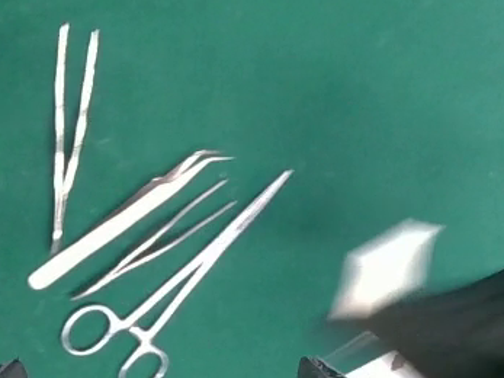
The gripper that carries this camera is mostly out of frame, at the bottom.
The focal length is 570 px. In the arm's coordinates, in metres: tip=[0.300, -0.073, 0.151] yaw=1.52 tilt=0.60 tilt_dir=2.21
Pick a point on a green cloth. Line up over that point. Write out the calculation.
Green cloth: pixel (363, 55)
Where the gripper would land: (29, 200)
Error right in the picture ≈ 0.195 m
Error up in the picture ≈ 0.053 m
Picture right, in the arm's axes = (cos(yaw), sin(yaw)) = (cos(1.52), sin(1.52)) = (0.051, 0.999)
Picture up, in the arm's axes = (-sin(yaw), cos(yaw)) = (-0.999, 0.051)
Move = error right * picture right + error up * picture up = 0.195 * (0.051, 0.999) + 0.053 * (-0.999, 0.051) = (-0.043, 0.198) m
New position = tip + move = (0.300, -0.073) + (-0.043, 0.198) = (0.257, 0.125) m
Distance to move = sqrt((-0.043)^2 + 0.198^2) = 0.203 m
Lined up before the move (within 0.02 m)? 0.203 >= 0.02, so no
